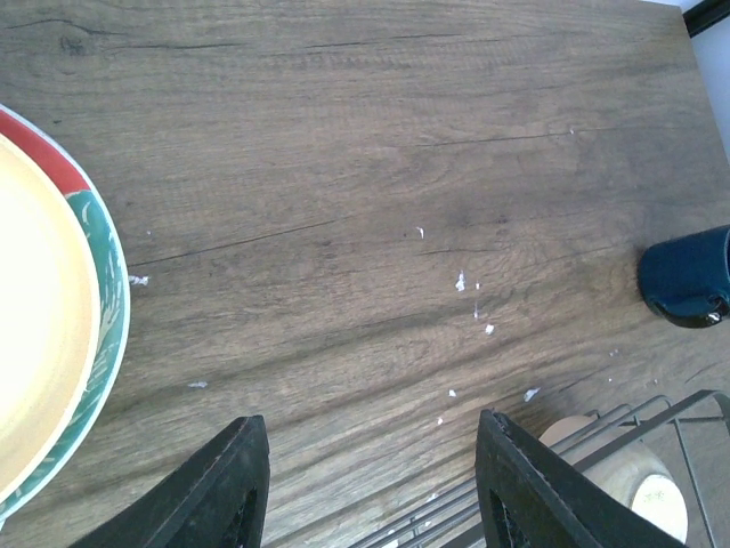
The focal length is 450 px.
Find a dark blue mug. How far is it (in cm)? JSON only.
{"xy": [682, 271], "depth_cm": 42.6}
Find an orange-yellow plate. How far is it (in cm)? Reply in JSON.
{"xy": [49, 285], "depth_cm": 21.0}
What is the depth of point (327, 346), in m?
0.301
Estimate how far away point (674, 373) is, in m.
0.467
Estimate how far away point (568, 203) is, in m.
0.436
